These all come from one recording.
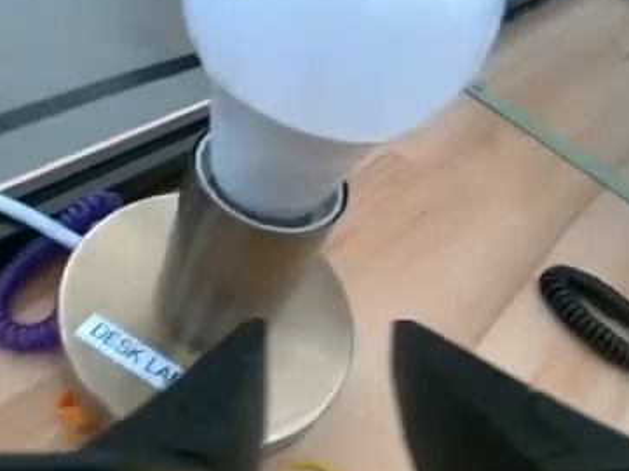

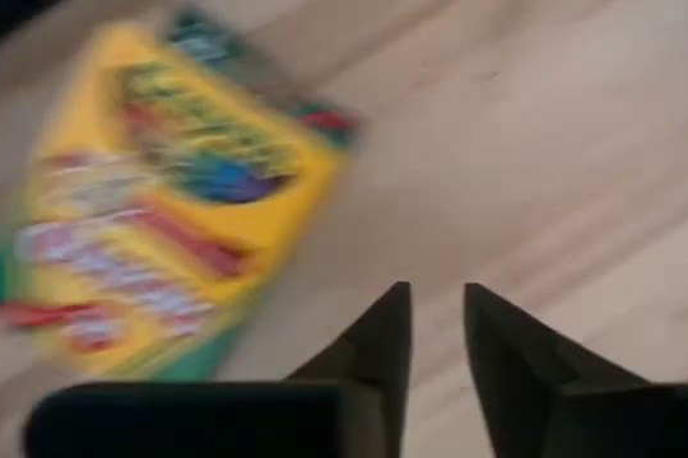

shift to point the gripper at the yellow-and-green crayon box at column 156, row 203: 9.7 cm to the left, 1.6 cm up
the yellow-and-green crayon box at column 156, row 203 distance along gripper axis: 4.3 cm
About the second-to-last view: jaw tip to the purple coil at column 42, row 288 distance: 12.8 cm
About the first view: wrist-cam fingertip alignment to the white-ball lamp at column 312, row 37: 0.5 cm to the left, 5.7 cm up
